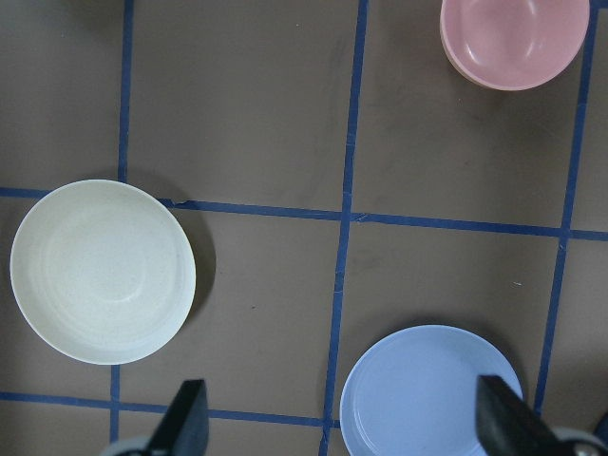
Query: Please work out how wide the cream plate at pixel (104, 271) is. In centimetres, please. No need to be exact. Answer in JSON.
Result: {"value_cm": 20}
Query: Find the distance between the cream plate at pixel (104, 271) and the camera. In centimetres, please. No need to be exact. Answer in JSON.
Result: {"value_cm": 49}
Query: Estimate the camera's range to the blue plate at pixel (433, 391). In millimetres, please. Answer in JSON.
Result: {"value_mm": 499}
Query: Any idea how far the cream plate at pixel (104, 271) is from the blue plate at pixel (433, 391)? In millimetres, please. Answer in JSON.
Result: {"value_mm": 393}
